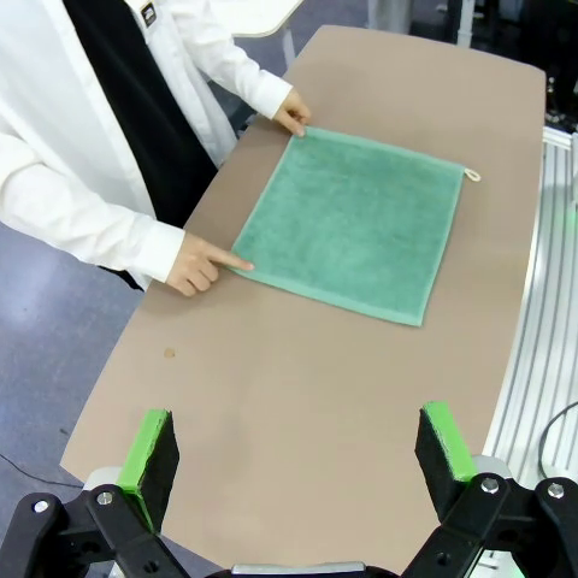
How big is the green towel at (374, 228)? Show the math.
Real size ≈ 33.6 cm
Endpoints: (262, 194), (443, 249)
Apparent size = sqrt((443 - 262)^2 + (249 - 194)^2) = 189 px
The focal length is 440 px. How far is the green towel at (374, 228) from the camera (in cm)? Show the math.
Distance from the camera = focal length * real size / apparent size = 440 * 33.6 / 189 = 78.2 cm
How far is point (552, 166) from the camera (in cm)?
89.5
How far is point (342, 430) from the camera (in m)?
0.592
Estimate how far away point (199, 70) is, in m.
0.770
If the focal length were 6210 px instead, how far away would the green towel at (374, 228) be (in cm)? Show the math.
Distance from the camera = focal length * real size / apparent size = 6210 * 33.6 / 189 = 1104.0 cm
